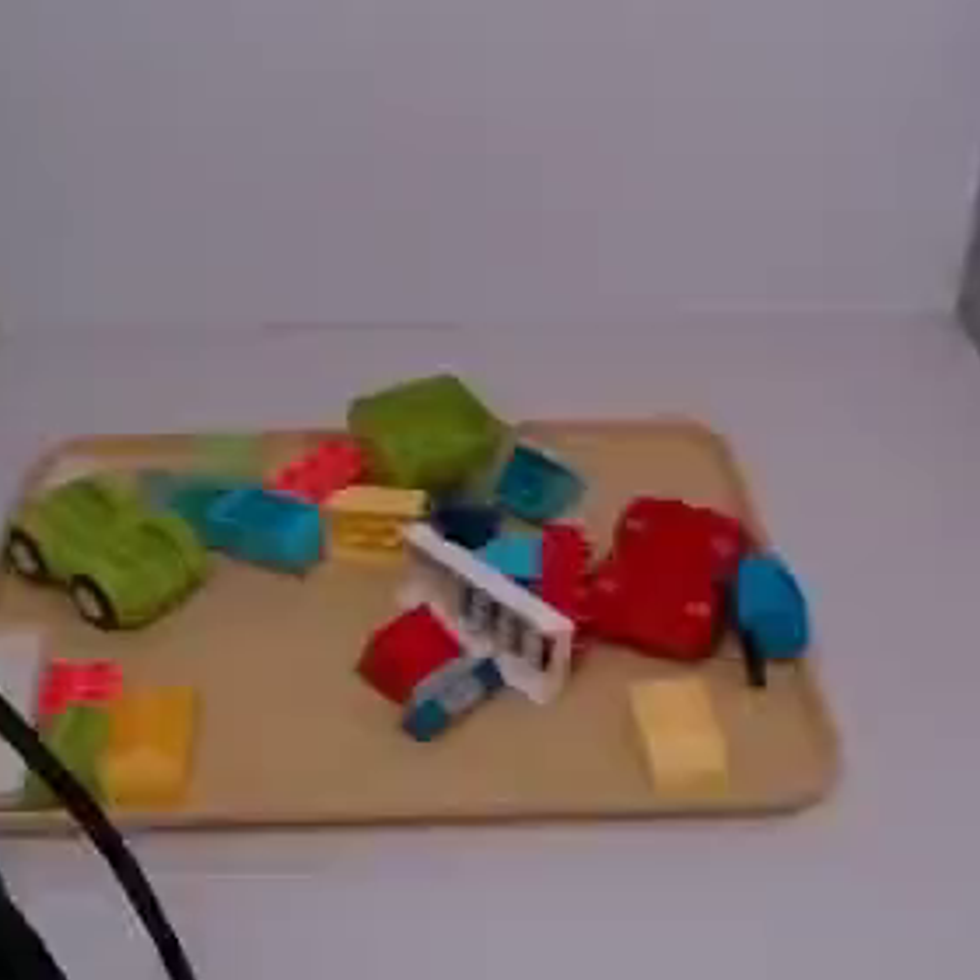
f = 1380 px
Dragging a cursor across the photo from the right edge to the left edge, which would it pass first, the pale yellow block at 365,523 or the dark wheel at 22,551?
the pale yellow block
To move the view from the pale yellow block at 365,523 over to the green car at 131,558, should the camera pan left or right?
left
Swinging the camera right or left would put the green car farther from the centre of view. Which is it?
right
